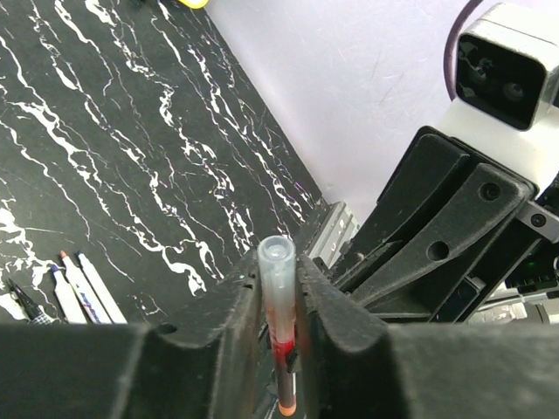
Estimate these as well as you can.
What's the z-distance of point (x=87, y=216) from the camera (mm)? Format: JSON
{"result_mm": 368}
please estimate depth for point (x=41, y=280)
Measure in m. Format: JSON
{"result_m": 0.316}
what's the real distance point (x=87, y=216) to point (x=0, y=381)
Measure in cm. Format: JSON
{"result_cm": 37.5}
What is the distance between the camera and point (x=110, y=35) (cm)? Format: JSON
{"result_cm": 47.1}
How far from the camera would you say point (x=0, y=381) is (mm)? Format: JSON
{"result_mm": 31}
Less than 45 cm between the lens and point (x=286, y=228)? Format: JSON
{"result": false}
